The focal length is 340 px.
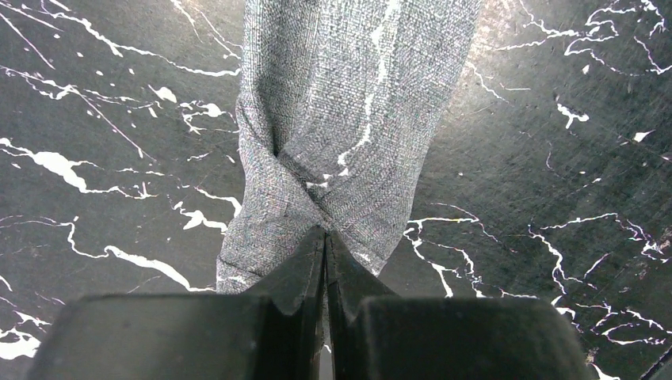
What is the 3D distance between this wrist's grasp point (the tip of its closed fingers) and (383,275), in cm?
5.3

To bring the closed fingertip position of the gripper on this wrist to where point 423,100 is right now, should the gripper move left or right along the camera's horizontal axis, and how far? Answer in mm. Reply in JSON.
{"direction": "right", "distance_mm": 38}

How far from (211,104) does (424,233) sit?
0.396ft

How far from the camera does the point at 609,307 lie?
0.187m

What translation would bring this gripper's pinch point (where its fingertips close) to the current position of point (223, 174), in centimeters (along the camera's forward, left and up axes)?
(1.8, 5.0, 2.7)

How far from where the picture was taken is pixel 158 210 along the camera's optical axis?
0.174 meters

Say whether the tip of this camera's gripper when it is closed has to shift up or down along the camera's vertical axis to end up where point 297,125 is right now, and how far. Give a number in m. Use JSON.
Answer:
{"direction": "up", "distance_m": 0.044}

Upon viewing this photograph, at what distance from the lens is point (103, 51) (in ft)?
0.492

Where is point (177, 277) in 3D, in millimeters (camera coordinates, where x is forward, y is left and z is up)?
(188, 84, -46)

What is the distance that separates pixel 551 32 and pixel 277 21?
11.4 cm

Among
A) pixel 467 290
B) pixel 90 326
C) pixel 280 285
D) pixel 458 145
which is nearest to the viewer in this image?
pixel 90 326

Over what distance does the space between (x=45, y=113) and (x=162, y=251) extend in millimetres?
85

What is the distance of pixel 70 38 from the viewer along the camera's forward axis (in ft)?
0.487

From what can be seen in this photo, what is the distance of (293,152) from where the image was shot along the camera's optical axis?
13.8cm

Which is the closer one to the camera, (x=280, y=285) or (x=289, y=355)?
(x=289, y=355)

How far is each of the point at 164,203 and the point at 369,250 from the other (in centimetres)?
10.6

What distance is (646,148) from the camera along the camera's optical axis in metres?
0.158

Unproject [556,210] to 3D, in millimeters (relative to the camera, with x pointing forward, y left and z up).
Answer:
(169, -113, -8)

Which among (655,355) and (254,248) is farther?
(655,355)

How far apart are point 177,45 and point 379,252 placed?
12.8 cm

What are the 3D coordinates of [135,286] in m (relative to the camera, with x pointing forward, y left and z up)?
(0.190, 0.109, -0.053)

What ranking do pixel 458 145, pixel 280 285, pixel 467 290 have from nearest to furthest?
pixel 280 285 → pixel 458 145 → pixel 467 290

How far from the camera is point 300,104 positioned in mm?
135

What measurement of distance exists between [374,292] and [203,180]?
11.8cm

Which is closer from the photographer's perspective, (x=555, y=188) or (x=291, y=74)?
(x=291, y=74)

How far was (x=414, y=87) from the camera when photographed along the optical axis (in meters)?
0.128

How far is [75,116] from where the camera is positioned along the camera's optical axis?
0.160m
